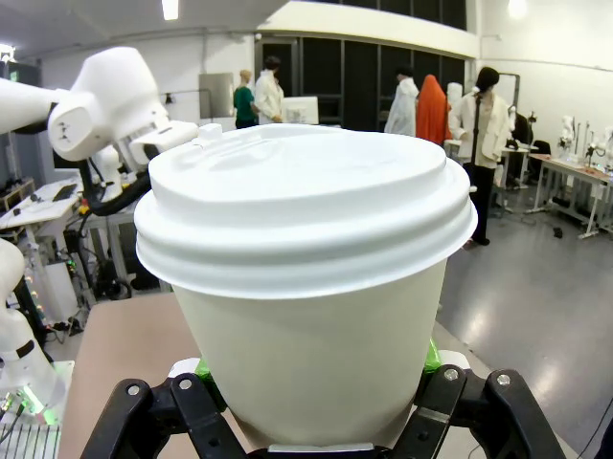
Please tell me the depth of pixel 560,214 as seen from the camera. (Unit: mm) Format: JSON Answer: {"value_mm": 4112}
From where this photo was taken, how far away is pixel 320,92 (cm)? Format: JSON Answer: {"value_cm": 598.2}
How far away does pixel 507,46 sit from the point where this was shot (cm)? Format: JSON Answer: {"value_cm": 553.0}
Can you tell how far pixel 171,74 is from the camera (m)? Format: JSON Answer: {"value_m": 5.118}
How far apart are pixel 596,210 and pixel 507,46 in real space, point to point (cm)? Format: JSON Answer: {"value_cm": 406.1}
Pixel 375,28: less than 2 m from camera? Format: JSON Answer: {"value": false}
